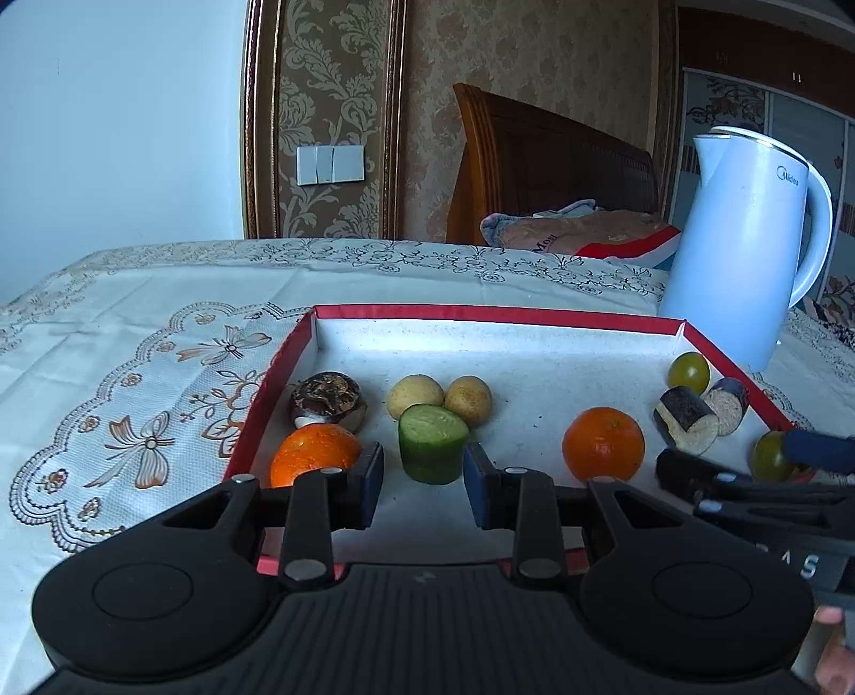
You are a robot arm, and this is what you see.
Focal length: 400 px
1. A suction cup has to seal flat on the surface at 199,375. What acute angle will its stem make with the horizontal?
90°
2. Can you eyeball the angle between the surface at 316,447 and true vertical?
89°
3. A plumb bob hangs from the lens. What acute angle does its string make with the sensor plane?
30°
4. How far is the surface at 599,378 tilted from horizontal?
2°
